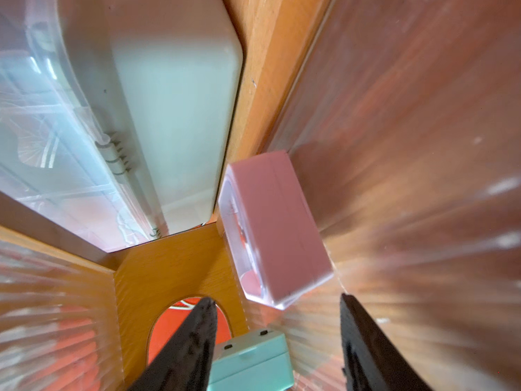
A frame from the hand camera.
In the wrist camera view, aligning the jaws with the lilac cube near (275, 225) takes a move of 0 cm left and 3 cm up.
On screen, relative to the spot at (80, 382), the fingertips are higher.
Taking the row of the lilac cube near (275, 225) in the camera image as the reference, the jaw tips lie below it.
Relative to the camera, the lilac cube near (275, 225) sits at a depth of 10 cm.
